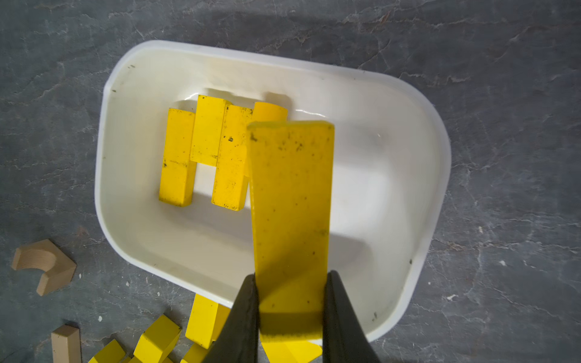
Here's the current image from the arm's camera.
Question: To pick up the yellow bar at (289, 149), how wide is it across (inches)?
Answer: 1.1in

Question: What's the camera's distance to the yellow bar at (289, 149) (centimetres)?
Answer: 7.2cm

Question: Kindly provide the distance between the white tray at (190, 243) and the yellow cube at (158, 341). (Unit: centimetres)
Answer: 11.8cm

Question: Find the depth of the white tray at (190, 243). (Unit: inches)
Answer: 7.7in

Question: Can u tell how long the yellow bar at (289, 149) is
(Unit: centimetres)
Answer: 8.4cm

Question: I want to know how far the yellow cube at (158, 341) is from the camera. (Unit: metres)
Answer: 0.220m

